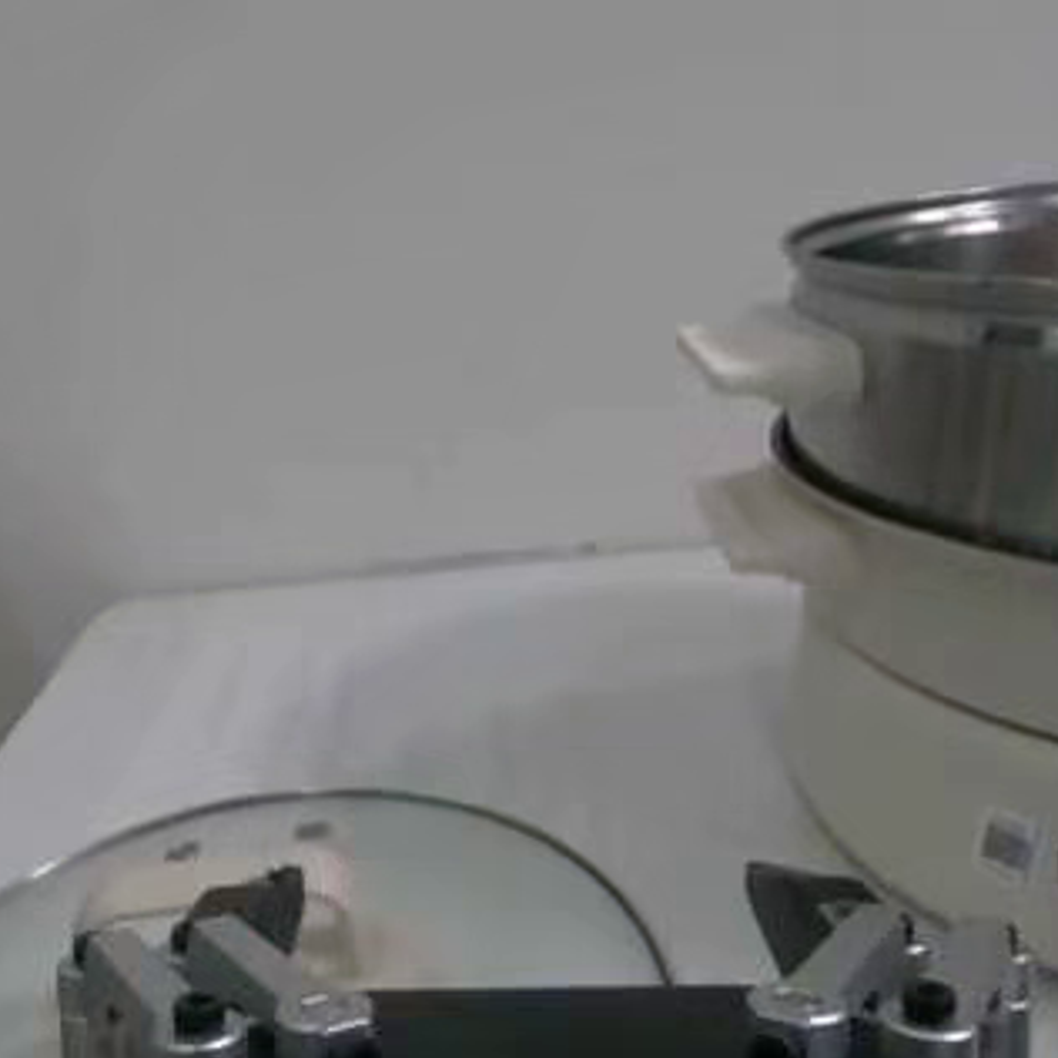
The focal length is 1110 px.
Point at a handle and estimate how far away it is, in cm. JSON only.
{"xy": [771, 356], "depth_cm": 34.5}
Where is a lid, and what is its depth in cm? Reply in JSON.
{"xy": [457, 898], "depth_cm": 41.2}
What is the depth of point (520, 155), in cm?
62.7
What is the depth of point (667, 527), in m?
0.723
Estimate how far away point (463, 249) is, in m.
0.649
